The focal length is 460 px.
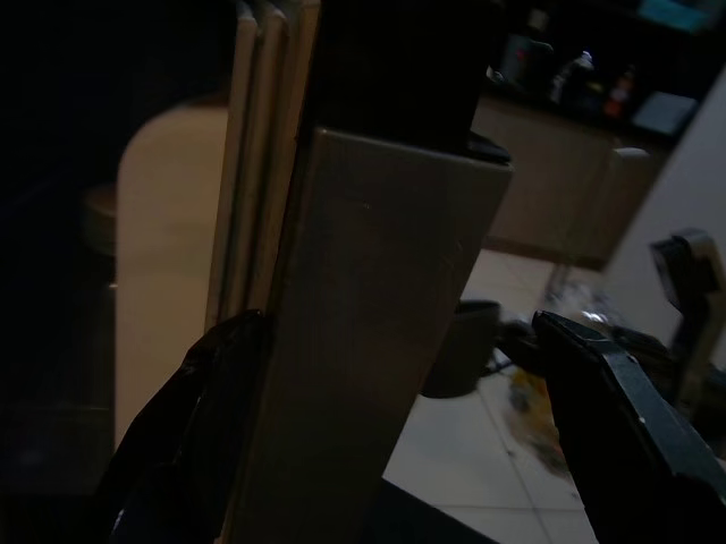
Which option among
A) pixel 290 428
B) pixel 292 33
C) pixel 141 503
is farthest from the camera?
pixel 290 428

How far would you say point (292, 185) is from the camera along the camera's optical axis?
0.09 meters

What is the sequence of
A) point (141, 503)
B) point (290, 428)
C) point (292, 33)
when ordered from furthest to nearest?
1. point (290, 428)
2. point (292, 33)
3. point (141, 503)

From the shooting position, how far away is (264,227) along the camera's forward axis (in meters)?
0.10

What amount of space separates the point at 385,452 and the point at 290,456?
0.03 metres

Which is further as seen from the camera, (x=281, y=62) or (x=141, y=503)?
(x=281, y=62)

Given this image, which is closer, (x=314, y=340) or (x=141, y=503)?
(x=141, y=503)

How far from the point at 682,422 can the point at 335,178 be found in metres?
0.07

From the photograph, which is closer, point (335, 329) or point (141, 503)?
point (141, 503)

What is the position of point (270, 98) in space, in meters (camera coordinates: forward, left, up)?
(0.090, 0.020, 0.034)

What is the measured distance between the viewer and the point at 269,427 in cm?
11.5

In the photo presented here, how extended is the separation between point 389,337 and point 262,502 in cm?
6.1

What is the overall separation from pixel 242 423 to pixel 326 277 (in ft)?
0.11

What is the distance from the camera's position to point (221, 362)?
81 mm

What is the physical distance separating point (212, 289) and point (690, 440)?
0.10 metres

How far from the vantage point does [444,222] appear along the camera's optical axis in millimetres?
99

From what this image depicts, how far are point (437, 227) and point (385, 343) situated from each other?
0.03 metres

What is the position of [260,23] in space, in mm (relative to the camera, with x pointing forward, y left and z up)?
(87, 21, 48)

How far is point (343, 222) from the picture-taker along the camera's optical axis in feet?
0.31

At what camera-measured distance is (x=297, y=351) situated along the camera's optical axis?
4.30 inches

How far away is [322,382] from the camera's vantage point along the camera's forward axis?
0.377ft

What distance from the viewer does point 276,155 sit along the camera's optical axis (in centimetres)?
9.4

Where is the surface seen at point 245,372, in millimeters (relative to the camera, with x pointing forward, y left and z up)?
(89, 24, -20)
